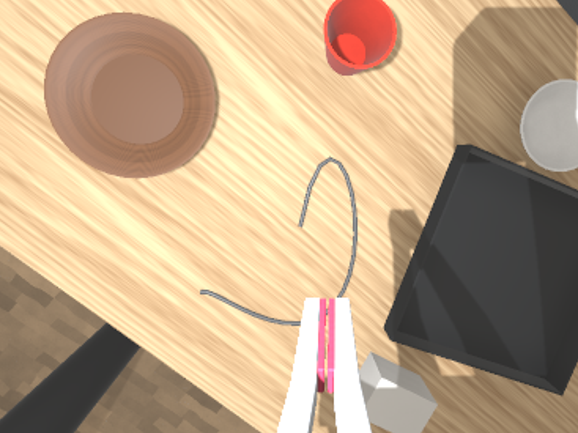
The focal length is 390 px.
the surface at (465, 22) camera depth (centimeters) = 41
the plate near (129, 95) camera depth (centimeters) = 42
the tray near (509, 271) camera depth (centimeters) = 45
the bowl near (563, 125) camera depth (centimeters) = 42
